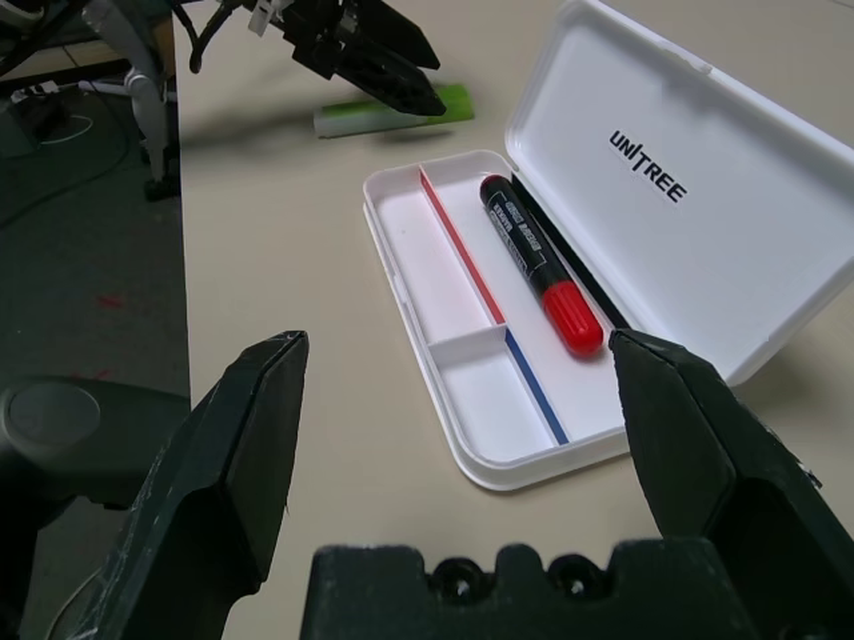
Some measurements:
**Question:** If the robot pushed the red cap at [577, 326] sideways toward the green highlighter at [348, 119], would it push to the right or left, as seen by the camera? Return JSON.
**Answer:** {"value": "left"}

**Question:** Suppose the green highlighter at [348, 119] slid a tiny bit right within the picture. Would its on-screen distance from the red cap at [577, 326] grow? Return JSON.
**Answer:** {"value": "no"}

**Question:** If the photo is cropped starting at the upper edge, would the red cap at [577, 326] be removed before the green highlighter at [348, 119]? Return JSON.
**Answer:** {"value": "no"}

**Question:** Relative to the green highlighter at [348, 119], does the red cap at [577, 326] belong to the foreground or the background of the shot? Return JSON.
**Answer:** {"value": "the foreground"}

